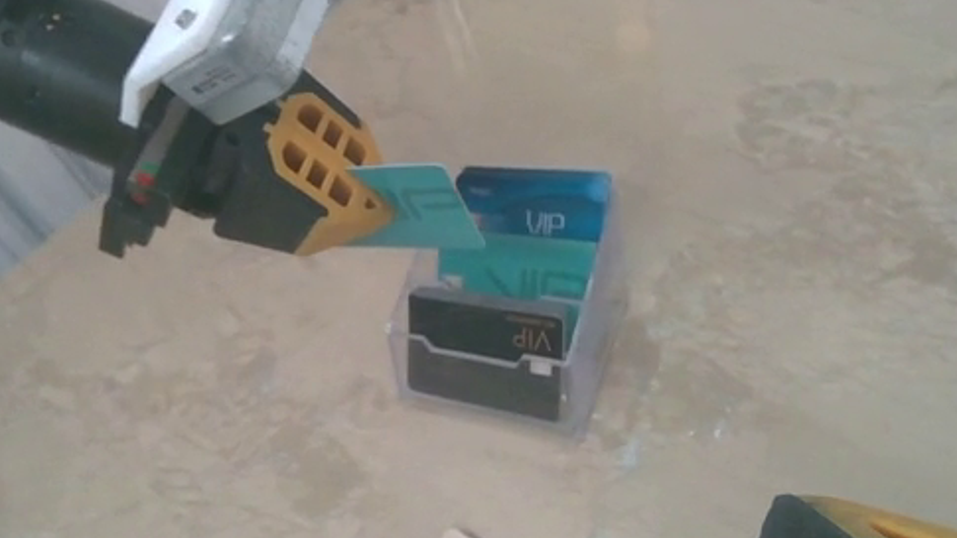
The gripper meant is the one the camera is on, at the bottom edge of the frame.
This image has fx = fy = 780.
**Please report the distance between the lens and the black card at (492, 337). (in centimeters)**
39.9cm

**lateral offset of the black card at (492, 337) from the gripper fingers? (in centimeters)**
right: 5.8cm

**How close are the fingertips to the teal card at (415, 201), distance-wise? (in centimeters)**
21.7cm

